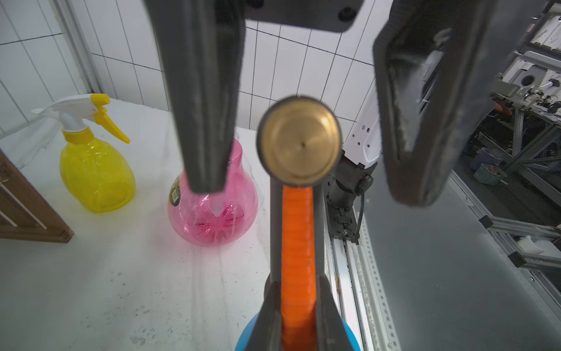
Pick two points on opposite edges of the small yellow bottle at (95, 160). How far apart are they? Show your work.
Real span ~ 17.5 cm
Endpoints: (67, 97), (117, 208)
Apparent span = sqrt((117 - 67)**2 + (208 - 97)**2) = 122 px
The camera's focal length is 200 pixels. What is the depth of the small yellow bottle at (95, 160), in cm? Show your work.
Distance from the camera = focal length * real span / apparent span = 200 * 17.5 / 122 = 28.7 cm
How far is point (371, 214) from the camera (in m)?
0.511
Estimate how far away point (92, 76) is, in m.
0.562
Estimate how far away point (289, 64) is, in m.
0.574
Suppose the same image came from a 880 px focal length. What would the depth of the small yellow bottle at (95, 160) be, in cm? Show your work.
Distance from the camera = focal length * real span / apparent span = 880 * 17.5 / 122 = 126.2 cm
